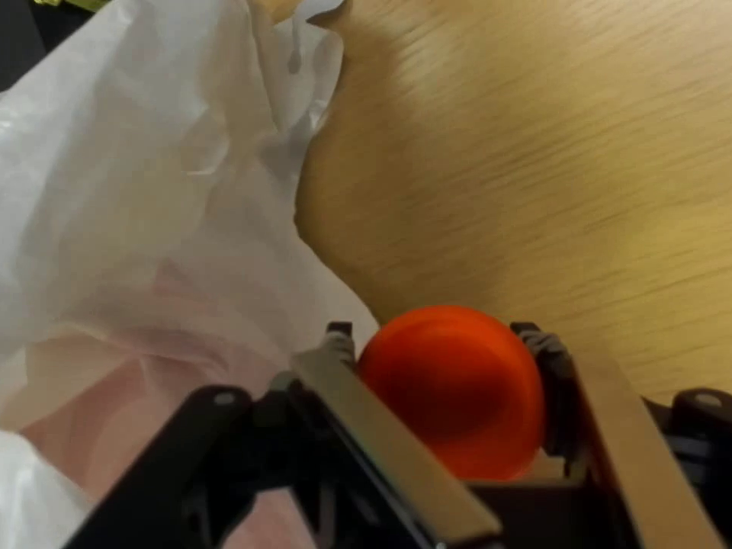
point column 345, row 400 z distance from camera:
10.8 cm
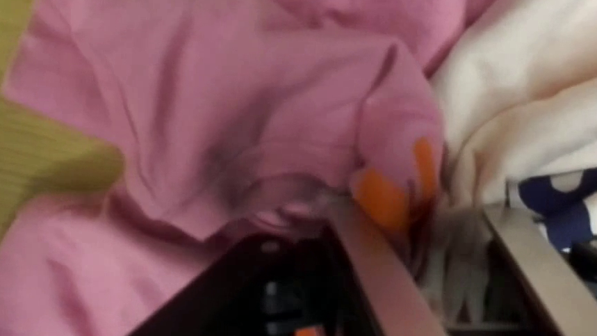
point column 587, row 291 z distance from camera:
9.6 cm
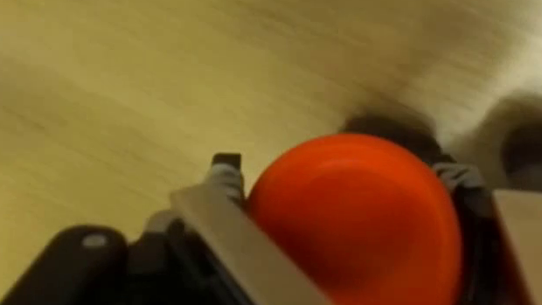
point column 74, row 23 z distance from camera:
22.7 cm
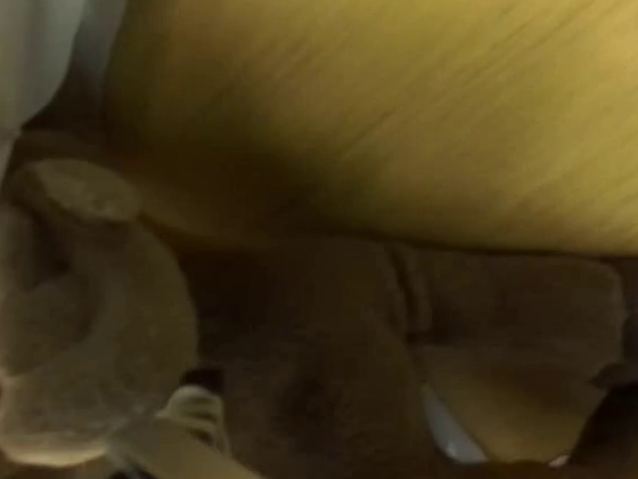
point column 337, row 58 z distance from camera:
20.3 cm
